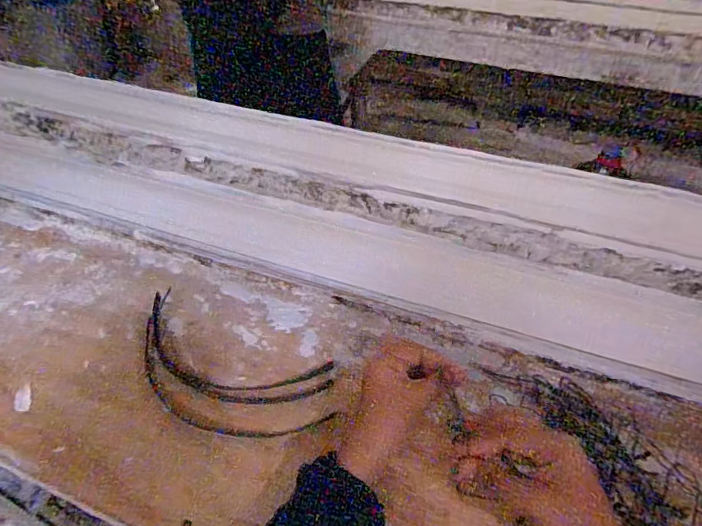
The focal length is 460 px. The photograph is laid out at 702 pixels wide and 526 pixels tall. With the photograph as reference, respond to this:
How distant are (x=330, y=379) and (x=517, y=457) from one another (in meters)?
0.197

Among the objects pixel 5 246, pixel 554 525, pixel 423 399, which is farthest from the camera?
pixel 5 246

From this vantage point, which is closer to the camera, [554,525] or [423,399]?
[554,525]

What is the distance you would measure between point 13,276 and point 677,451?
771 millimetres

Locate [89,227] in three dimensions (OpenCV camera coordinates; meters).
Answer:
(-0.364, -0.049, 0.638)

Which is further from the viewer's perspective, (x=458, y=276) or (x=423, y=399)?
(x=458, y=276)

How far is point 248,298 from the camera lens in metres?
0.577

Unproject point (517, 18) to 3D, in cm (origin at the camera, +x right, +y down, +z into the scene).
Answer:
(44.7, -65.8, 127.4)

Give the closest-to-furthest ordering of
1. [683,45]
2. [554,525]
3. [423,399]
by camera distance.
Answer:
[554,525], [423,399], [683,45]

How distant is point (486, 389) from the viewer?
19.05 inches

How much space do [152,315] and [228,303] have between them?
0.292ft

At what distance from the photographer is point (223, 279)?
0.594 m

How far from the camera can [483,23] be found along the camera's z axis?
51.39 inches

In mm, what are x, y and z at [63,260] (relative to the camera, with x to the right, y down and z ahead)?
(-382, -2, 608)

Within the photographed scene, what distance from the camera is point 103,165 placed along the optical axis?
0.723 m

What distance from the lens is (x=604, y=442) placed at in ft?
1.454

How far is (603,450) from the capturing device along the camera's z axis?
1.441ft

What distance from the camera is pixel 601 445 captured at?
442 mm

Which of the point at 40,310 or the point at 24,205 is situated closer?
the point at 40,310

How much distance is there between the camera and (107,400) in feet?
1.556

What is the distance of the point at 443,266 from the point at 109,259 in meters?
0.438

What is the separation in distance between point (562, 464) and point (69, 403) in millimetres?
492

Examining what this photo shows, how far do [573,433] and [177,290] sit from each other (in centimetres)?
46.8
